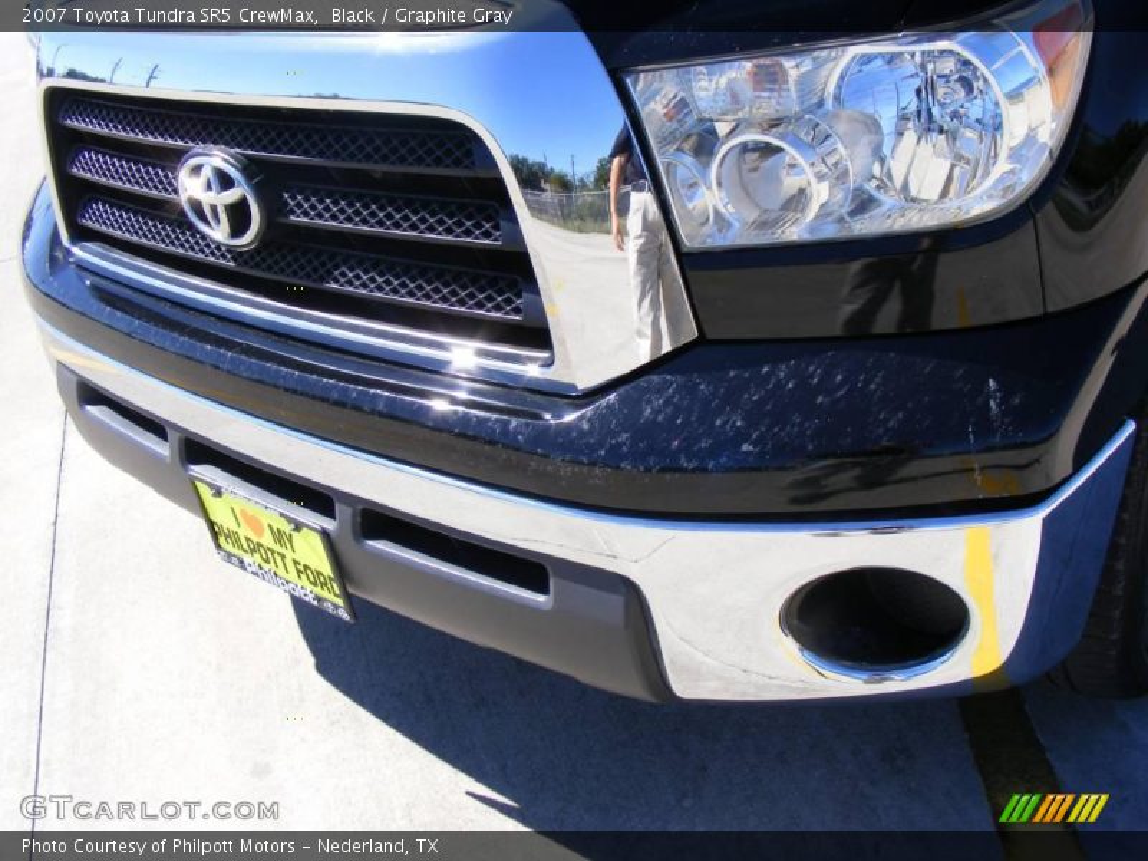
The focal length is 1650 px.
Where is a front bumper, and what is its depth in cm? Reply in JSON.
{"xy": [636, 564], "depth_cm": 229.3}
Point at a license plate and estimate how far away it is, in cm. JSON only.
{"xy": [274, 548], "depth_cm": 278.3}
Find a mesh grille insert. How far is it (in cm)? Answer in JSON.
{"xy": [317, 213], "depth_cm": 252.6}
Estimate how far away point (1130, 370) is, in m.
2.25
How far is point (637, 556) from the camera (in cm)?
228.8
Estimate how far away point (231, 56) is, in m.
2.44
